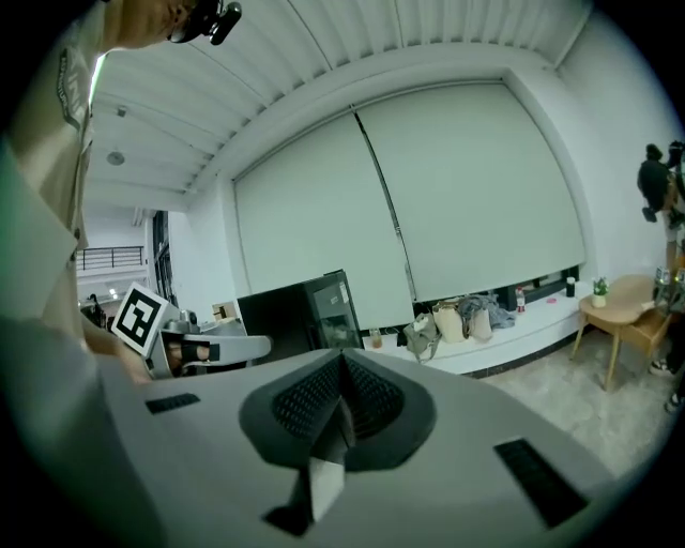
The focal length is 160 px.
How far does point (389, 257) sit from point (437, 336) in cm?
69.6

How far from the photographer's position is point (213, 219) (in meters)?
1.699

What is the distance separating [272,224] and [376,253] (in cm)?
113.0

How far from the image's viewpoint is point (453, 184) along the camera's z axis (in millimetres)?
1026

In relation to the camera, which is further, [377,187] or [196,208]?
[196,208]

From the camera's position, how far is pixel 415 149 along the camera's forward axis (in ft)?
3.587

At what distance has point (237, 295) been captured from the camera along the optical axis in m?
1.615

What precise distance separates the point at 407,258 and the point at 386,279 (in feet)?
0.778

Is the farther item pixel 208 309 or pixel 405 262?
pixel 208 309

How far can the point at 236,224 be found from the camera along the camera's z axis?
5.805ft

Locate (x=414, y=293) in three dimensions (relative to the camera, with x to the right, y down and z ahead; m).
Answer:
(0.601, 0.210, 1.248)

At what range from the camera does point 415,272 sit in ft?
4.012

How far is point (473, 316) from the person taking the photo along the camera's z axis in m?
0.872

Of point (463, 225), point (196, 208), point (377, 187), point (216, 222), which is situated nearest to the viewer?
point (463, 225)

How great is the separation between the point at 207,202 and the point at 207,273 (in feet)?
3.211

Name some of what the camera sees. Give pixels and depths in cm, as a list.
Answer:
- wall beneath closed roller blinds (471,192): 97.9 cm

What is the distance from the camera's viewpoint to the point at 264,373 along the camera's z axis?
2.71 inches

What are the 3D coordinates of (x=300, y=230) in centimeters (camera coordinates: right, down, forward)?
(-39.7, -36.2, 150.5)
